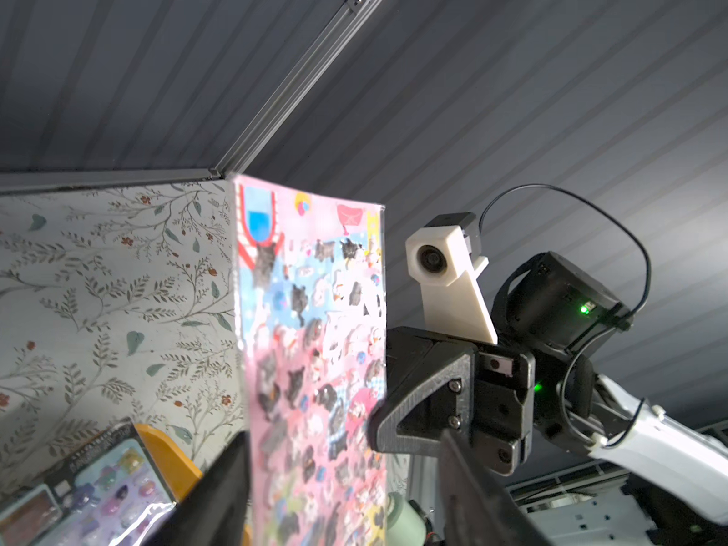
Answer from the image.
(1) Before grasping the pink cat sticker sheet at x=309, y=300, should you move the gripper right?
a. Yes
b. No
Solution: b
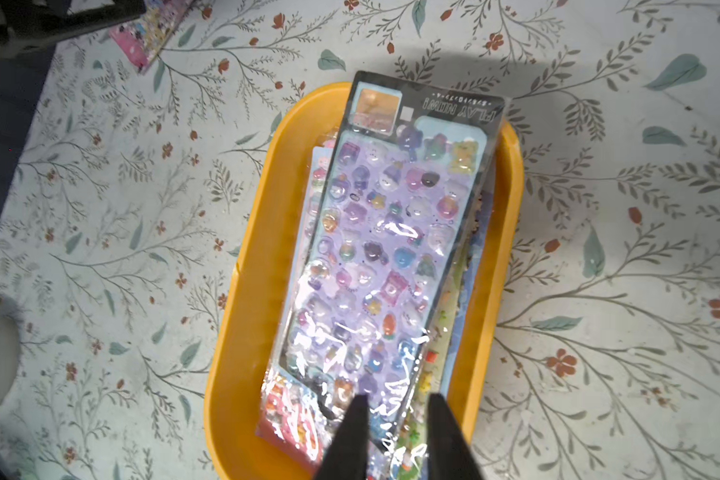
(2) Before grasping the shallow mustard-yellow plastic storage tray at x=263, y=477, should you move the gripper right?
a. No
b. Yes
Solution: a
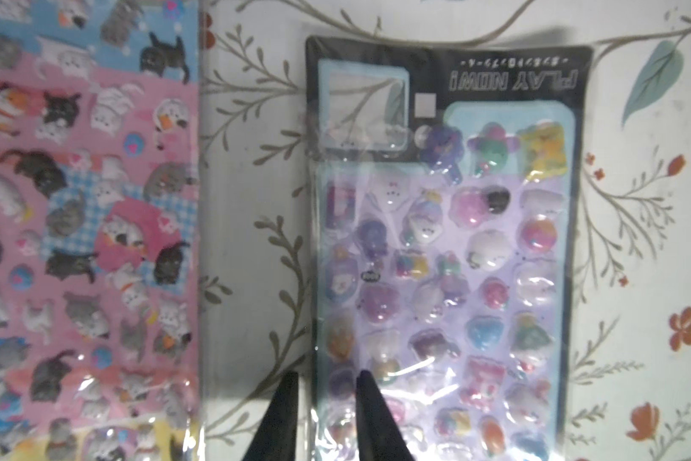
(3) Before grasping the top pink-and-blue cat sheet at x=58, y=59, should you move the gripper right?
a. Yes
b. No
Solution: b
